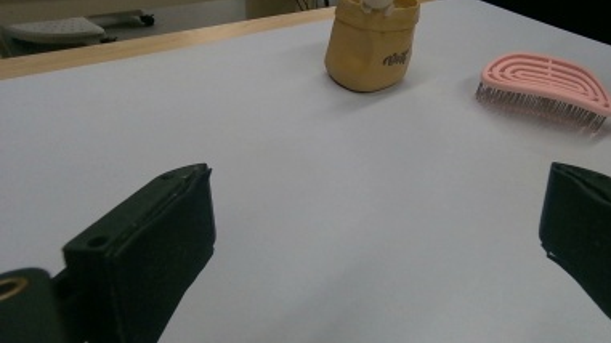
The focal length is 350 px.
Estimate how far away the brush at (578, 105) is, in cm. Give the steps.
Actual size ≈ 5.3 cm
Edge pixels: (574, 125), (588, 71)
Apparent size = √((588 − 574)² + (125 − 71)²) = 56 px
Distance from the camera = focal length × actual size / apparent size = 350 × 5.3 / 56 = 33.1 cm
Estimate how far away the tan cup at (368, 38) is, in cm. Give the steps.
Actual size ≈ 7.6 cm
Edge pixels: (331, 32), (412, 47)
Apparent size = √((412 − 331)² + (47 − 32)²) = 82 px
Distance from the camera = focal length × actual size / apparent size = 350 × 7.6 / 82 = 32.4 cm
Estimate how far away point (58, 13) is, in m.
1.112
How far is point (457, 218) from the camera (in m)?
0.222
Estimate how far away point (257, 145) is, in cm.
25.8
